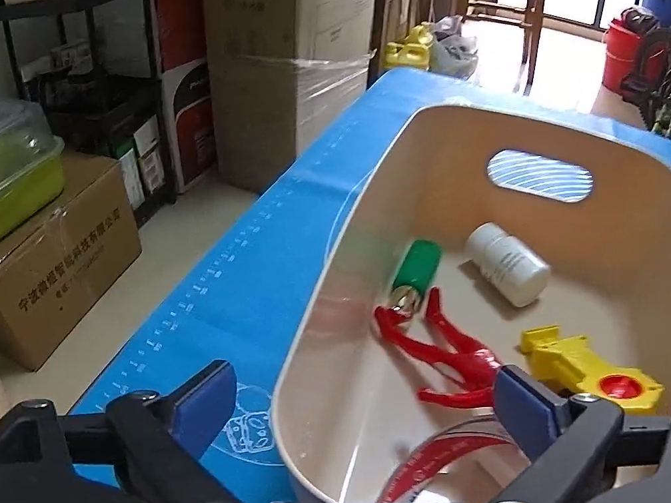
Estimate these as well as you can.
Suppose a bug flipped the camera feed horizontally. Would the red button near [622, 388] then show up to the right or left of the red-printed tape roll?
A: left
B: right
A
Suppose scene points in front of the lens get negative z values. Which object's z is the minimum of the two, the red button near [622, 388] or the white bottle near [508, 265]?
A: the white bottle
B: the red button
A
Would tapping the white bottle near [508, 265] from the right move it closer to the middle of the image?
A: no
B: yes
B
Advising a photographer using on-camera flash on two matching objects: which risks being underexposed, the white bottle near [508, 265] or the red-printed tape roll?
A: the white bottle
B: the red-printed tape roll
A
Suppose the robot is aiming for the red button near [622, 388] but is positioned above the red-printed tape roll by mistake. To fix this, should it move right or left?
A: left
B: right
B
